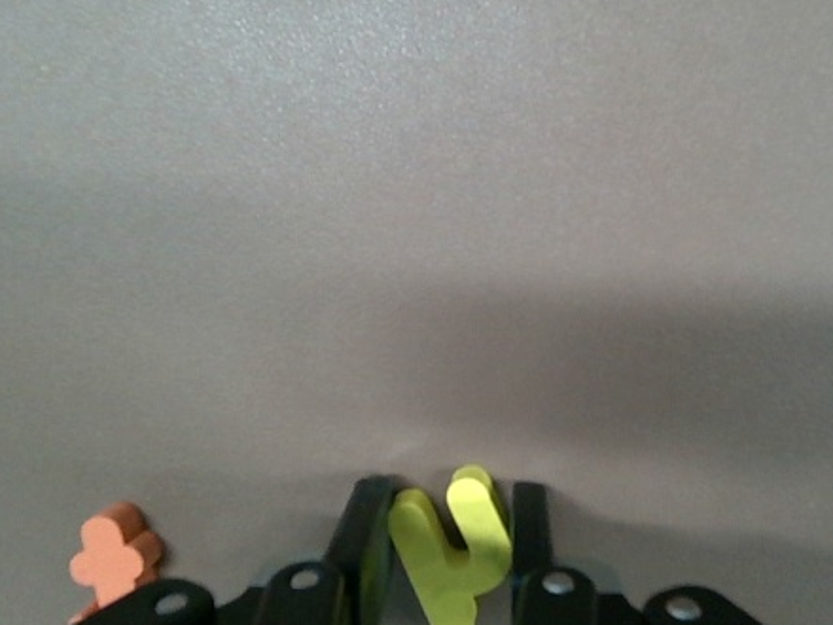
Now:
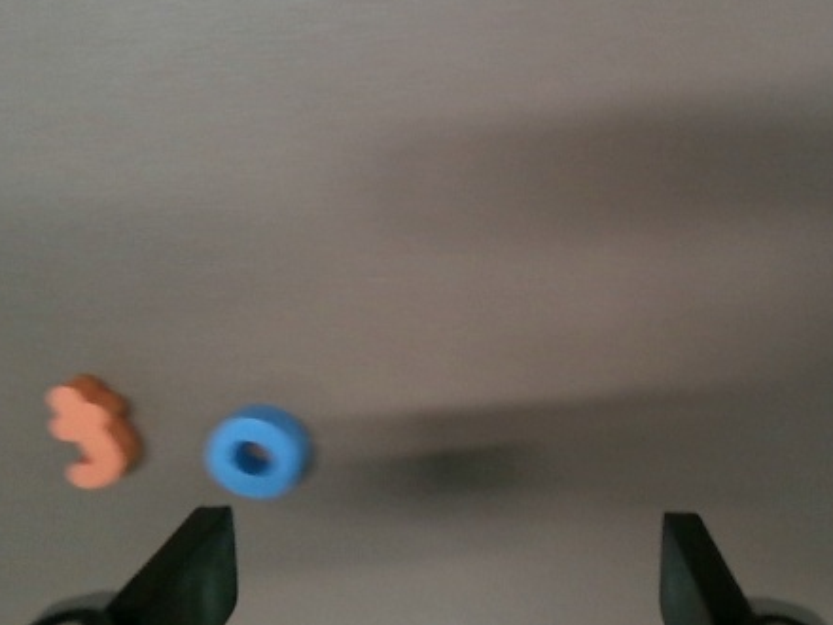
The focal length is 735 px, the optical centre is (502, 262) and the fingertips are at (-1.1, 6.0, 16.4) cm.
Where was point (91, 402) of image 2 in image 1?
[129, 544]
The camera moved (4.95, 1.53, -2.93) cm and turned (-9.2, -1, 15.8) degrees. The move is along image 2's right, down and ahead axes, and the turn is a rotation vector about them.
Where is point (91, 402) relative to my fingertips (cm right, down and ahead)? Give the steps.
Same point in image 1: (129, 544)
Lens distortion: small
With the camera's turn undone = (129, 544) rotated by (9.2, 1, -15.8) degrees = (234, 497)
Disparity in x = 234 - 91 = 143 px
Pixels from centre = 234 - 502 = -268 px
Depth = (focal length * move right - pixels from centre * move ahead) / disparity = (735 * 4.95 - (-268) * (-2.93)) / 143 = (3638.25 - 785.24) / 143 = 2853.01 / 143 = 20.0 cm
Right of the camera = (x - centre x) * depth / focal length = (91 - 502) * 20.0 / 735 = -11.2 cm
Down from the camera = (y - centre y) * depth / focal length = (402 - 262) * 20.0 / 735 = 3.8 cm
Offset = (right, down, depth) - fingertips = (-11.2, 3.8, 20.0) - (-1.1, 6.0, 16.4) = (-10.1, -2.2, 3.6) cm
Between the fingers? no
